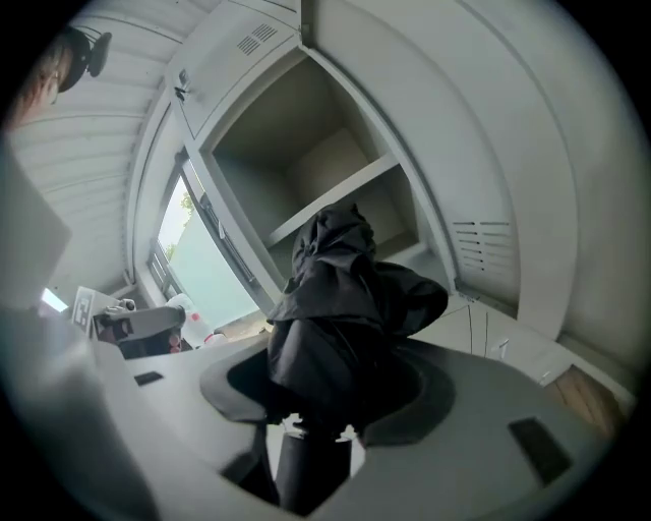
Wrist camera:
Operator: Let me know the depth of point (204, 322). Use centimeters. Just the number.
Robot: 107.6
Operator: Let me know the depth of point (192, 306). Use centimeters. Just the number.
Robot: 106.5
Operator: Let me know the depth of point (227, 241). Use centimeters. Just the number.
Robot: 116.9
Operator: Let me know the depth of point (405, 222). Use centimeters. Just the number.
Robot: 44.1
Operator: Let me know the depth of point (464, 218). Use centimeters. Just the number.
Robot: 11.7
